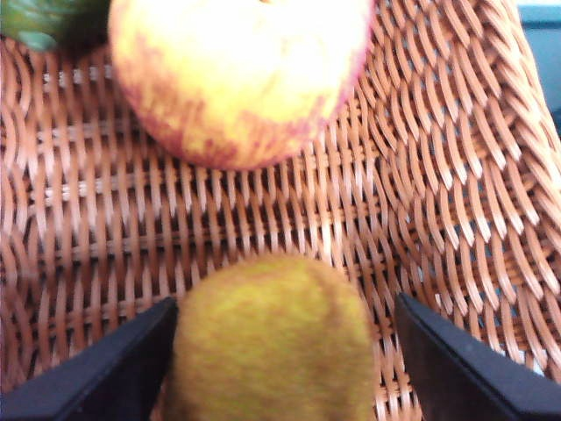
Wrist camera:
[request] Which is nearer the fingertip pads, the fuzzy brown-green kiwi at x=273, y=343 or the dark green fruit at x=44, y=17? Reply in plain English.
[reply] The fuzzy brown-green kiwi, it's closer.
